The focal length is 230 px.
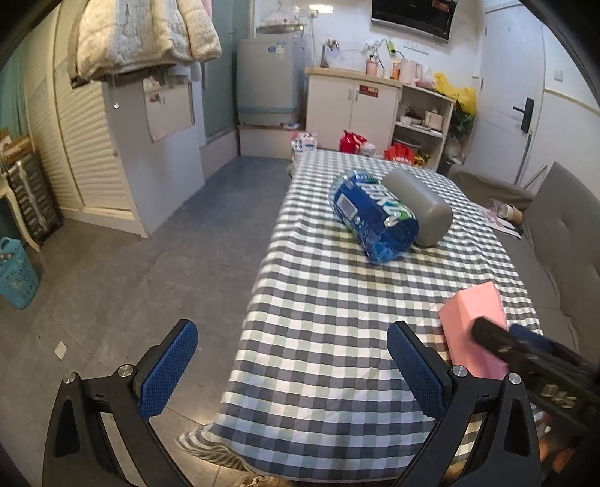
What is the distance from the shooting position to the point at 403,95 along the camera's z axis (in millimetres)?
1451

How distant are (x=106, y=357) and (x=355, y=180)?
933 millimetres

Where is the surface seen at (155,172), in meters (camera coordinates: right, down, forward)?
(-0.701, -0.434, 0.983)

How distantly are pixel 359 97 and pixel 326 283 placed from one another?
5.936 feet

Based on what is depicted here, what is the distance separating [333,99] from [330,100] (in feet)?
0.079

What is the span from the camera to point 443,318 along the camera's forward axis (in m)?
0.176

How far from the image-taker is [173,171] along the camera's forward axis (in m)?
1.126

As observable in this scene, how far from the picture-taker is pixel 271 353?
0.572 feet

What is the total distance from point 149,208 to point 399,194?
1160mm

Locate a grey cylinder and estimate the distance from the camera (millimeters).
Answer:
[420, 206], 248 millimeters

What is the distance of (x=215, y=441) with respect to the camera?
0.390 ft

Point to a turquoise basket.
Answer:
(14,277)

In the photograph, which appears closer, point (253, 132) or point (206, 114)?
point (206, 114)

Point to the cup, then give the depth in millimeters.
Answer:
[471, 322], 136 millimeters

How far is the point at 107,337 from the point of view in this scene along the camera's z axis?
2.077 feet

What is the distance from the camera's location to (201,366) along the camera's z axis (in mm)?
628

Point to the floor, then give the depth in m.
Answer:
[150,262], 0.926 m

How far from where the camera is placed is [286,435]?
12.7 cm

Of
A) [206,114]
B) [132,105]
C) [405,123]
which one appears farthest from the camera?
[405,123]

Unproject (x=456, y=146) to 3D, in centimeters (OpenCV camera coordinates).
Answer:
(158.3, -105.6, 159.5)

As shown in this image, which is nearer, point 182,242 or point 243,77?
point 182,242
